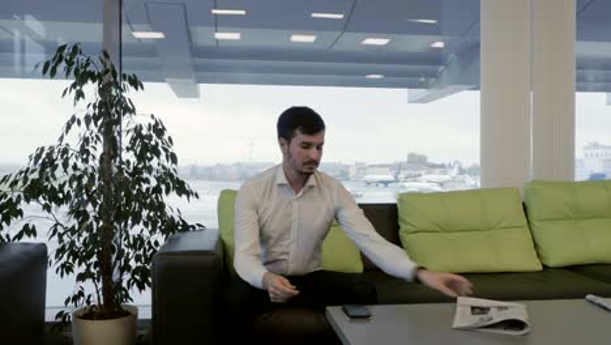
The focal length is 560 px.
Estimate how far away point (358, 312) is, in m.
1.651
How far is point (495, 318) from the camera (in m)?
1.576
